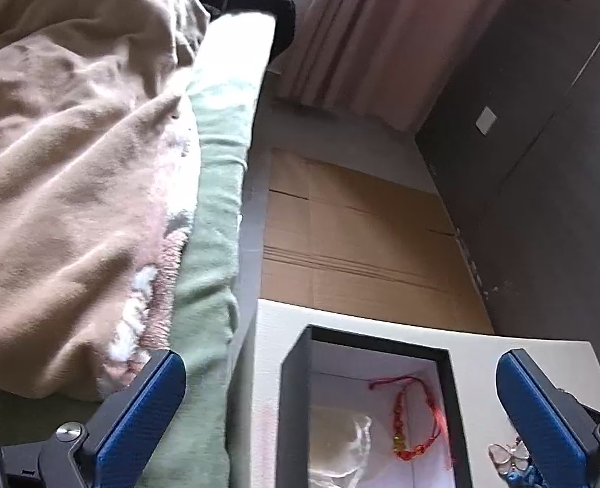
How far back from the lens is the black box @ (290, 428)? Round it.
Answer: Approx. 20 cm
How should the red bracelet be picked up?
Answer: Gently pinch the cord and lift it slowly
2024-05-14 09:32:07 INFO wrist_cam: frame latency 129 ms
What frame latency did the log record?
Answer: 129 ms
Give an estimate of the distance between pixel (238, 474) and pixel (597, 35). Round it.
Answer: Approx. 128 cm
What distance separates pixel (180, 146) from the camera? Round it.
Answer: Approx. 37 cm
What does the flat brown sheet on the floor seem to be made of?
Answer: Corrugated cardboard
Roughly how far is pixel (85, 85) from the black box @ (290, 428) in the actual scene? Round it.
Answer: Approx. 33 cm
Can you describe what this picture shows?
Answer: A gripper reaches over a white surface holding an open box with a red cord bracelet inside, next to a bed with a brown blanket and a green sheet.
